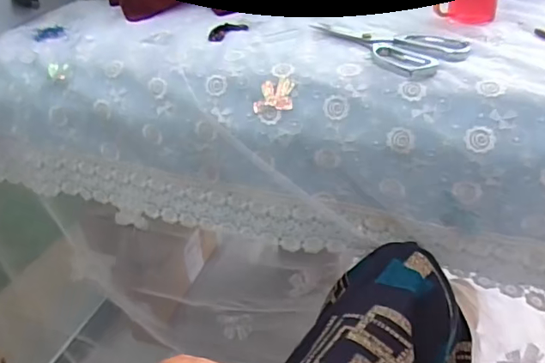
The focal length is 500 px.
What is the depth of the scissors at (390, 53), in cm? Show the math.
Opposite edges: (310, 26), (470, 44)
True span parallel to the image plane: about 17.7 cm
Span in the image = sqrt((470 - 310)^2 + (44 - 26)^2) = 161 px
Distance from the camera = focal length * true span / span in the image = 500 * 17.7 / 161 = 55.0 cm
